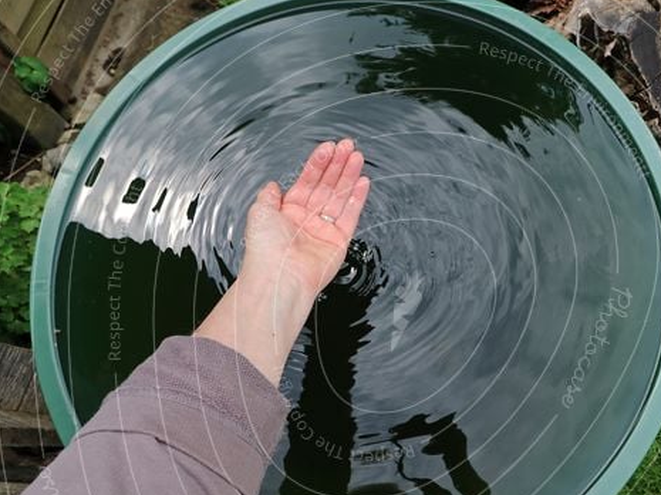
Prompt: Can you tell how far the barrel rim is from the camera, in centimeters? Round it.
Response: 94 centimetres

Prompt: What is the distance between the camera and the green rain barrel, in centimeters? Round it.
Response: 108 centimetres

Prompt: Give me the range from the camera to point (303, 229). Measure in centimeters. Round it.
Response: 107 centimetres

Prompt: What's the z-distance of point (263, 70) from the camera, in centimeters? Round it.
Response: 102 centimetres

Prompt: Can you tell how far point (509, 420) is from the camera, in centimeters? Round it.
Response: 104 centimetres

